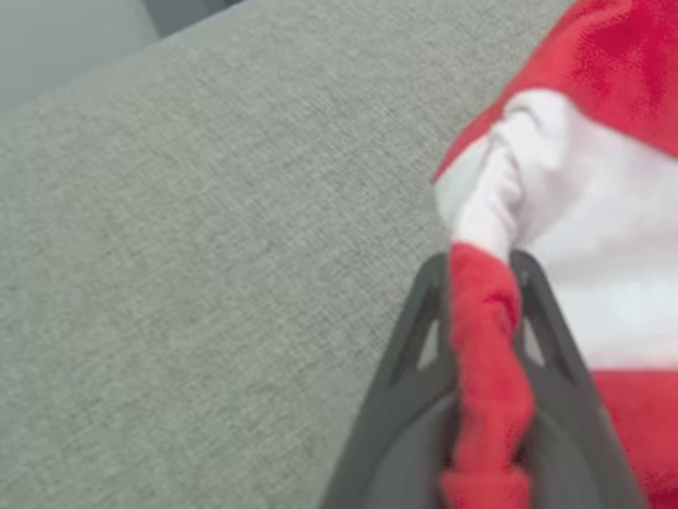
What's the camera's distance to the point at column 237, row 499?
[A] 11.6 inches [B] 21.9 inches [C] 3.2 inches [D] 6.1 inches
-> [D]
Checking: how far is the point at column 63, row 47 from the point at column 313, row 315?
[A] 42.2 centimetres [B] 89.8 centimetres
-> [A]
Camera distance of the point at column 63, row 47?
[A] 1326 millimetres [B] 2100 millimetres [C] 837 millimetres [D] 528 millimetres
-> [D]
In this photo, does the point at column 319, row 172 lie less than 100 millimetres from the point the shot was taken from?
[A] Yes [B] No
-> [B]
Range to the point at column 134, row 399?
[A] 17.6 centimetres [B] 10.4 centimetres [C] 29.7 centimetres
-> [A]
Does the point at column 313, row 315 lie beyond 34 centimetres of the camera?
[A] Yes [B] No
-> [B]
